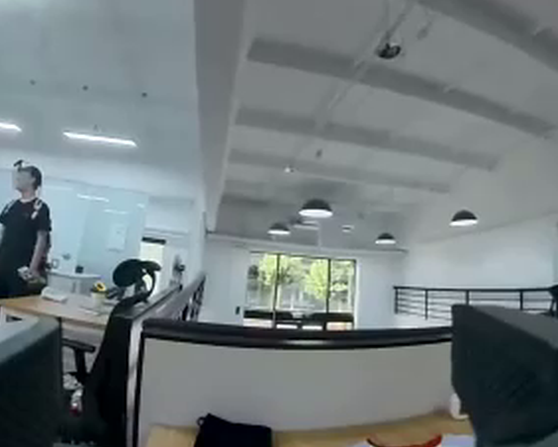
Operator: From the camera's point of view, how much farther is point (258,301) than point (410,180)? Tell me briefly.
Robot: 4.7 feet more distance.
Operator: From the camera's point of view, how much farther is point (355,264) than point (529,188)? Tell me briefly.
Robot: 10.3 feet more distance.
Operator: From the camera's point of view, how much farther is point (313,303) than point (434,30)? Tell me briefly.
Robot: 17.1 feet more distance.
Operator: What distance is point (24,58) from the camera at? Tell me briefly.
Robot: Close to 10.1 feet.
Operator: What is the distance between point (355,264) and point (313,303), measured point to point? Answer in a sentence.
Robot: They're about 5.0 feet apart.
